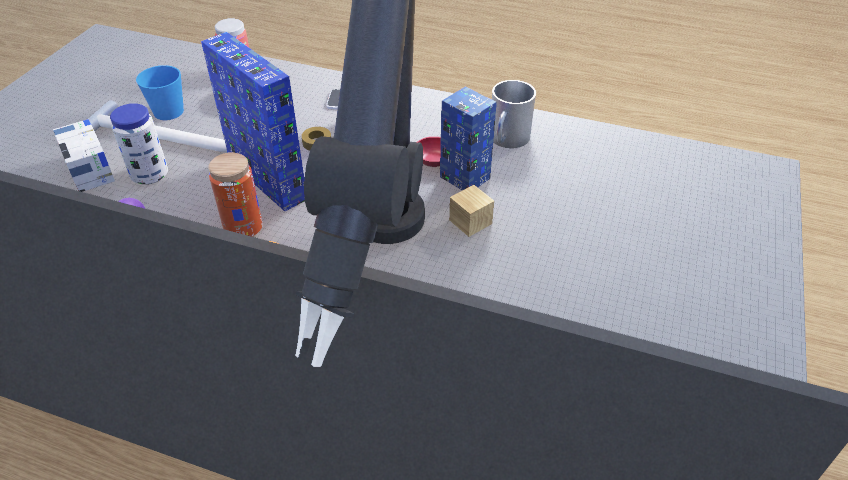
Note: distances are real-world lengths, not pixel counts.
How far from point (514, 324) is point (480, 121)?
44.7cm

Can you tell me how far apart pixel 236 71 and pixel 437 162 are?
16.17 inches

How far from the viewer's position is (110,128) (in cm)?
149.7

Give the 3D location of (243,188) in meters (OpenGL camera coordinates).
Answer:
(-0.299, 0.085, -1.190)

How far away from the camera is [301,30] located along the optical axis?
3.15 metres

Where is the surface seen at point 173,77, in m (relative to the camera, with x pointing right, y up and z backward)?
(-0.534, 0.346, -1.528)

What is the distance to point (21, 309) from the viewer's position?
4.678 feet

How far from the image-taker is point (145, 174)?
1.35 m

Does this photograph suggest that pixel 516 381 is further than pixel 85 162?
No

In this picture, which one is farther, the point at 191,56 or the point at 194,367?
the point at 191,56

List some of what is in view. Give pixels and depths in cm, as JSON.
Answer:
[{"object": "mug", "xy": [513, 114], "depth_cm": 140.0}, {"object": "jar", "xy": [138, 143], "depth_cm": 130.3}]

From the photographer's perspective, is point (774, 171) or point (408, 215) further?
point (774, 171)

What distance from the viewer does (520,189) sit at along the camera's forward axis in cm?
136.5

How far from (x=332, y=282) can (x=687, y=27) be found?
2.81 m

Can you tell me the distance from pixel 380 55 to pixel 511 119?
0.55 meters

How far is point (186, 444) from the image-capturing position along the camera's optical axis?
1603 mm

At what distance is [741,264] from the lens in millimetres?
1224

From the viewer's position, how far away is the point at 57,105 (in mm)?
1566
